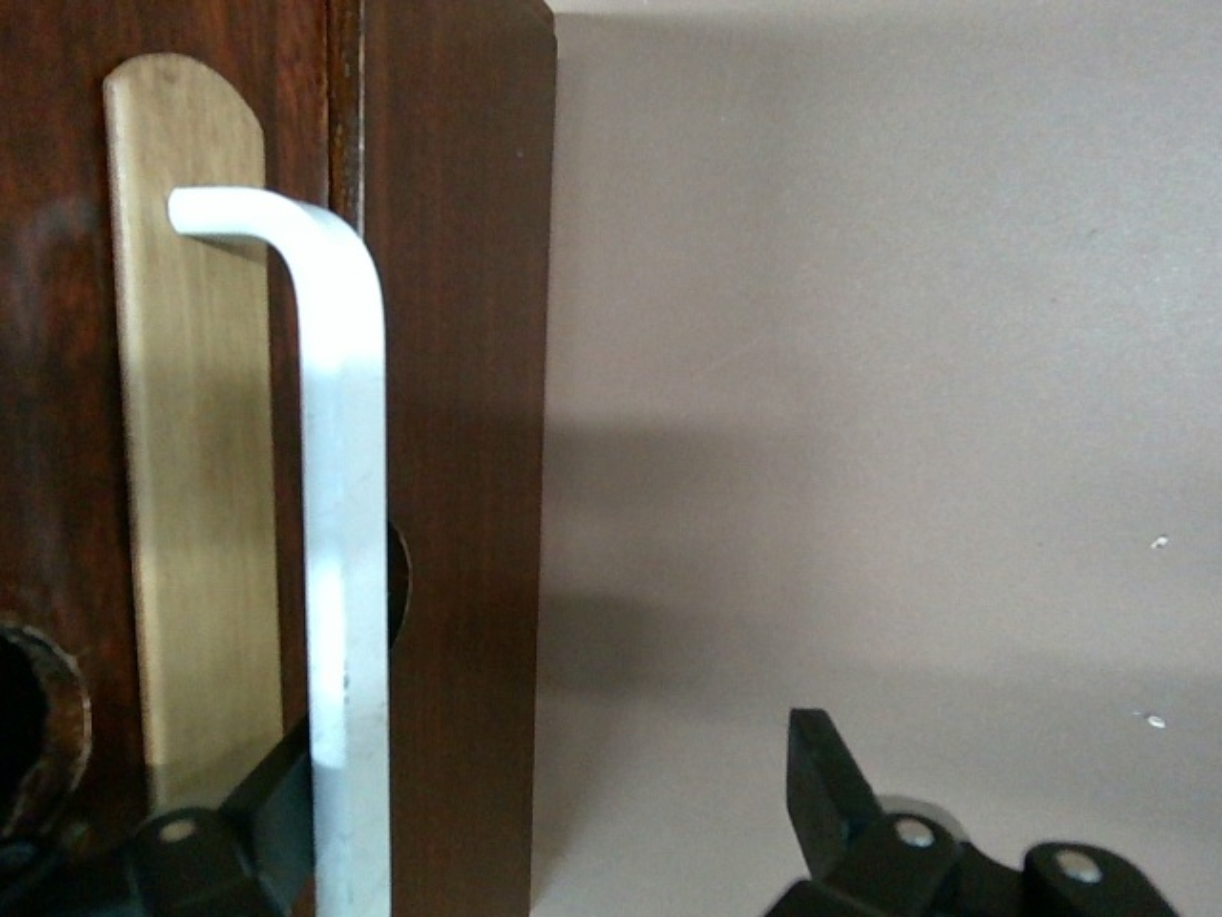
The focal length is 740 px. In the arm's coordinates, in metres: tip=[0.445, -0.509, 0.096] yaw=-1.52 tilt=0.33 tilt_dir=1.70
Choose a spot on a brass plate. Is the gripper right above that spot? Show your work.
Brass plate: at (182, 383)
Going straight down, the gripper lands at: (682, 608)
Gap right in the image ~ -0.047 m
Gap up in the image ~ 0.081 m
Image right, in the arm's axes = (cos(yaw), sin(yaw)) = (cos(-1.52), sin(-1.52)) = (0.051, -0.999)
Image up, in the arm's axes = (-sin(yaw), cos(yaw)) = (0.999, 0.051)
Move = gap right * image right + gap up * image up = -0.047 * (0.051, -0.999) + 0.081 * (0.999, 0.051) = (0.079, 0.051) m
Goal = tip + move = (0.445, -0.509) + (0.079, 0.051) = (0.524, -0.458) m
Distance to move = sqrt(0.079**2 + 0.051**2) = 0.094 m
Lined up (within 0.02 m)? 0.094 >= 0.02, so no
